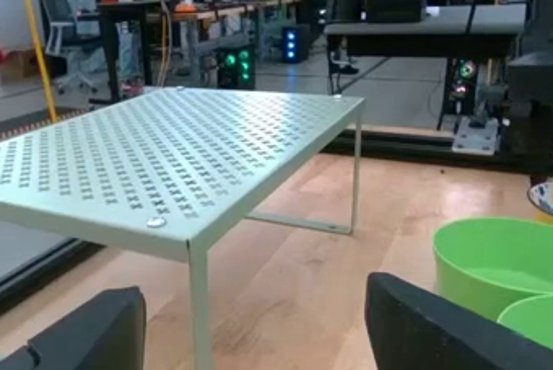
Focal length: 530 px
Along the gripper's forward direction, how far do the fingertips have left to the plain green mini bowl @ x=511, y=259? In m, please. roughly 0.297 m
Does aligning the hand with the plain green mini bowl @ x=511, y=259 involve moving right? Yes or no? yes
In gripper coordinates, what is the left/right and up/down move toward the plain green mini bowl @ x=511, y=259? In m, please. right: 0.246 m; down: 0.140 m
